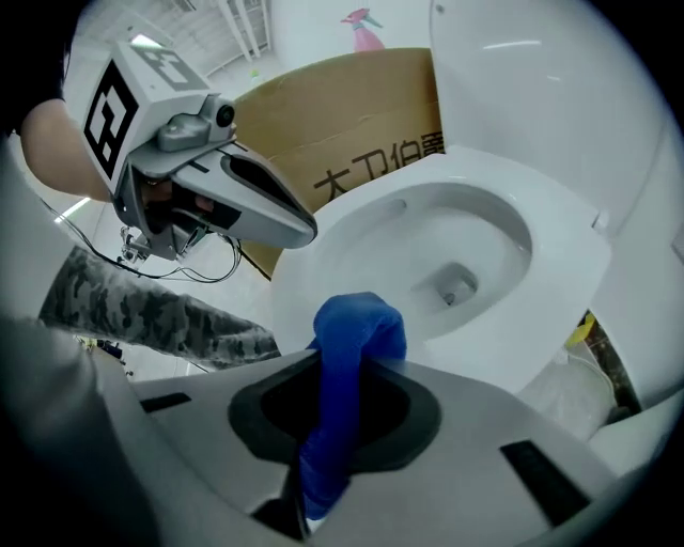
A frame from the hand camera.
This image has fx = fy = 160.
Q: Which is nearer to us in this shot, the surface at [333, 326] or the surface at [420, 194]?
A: the surface at [333, 326]
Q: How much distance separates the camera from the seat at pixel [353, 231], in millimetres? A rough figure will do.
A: about 306 millimetres
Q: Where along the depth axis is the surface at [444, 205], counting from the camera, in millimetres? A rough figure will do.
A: about 296 millimetres
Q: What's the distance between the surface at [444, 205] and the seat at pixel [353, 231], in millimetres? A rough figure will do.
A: about 204 millimetres
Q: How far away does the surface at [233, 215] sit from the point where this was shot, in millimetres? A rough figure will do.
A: about 85 millimetres
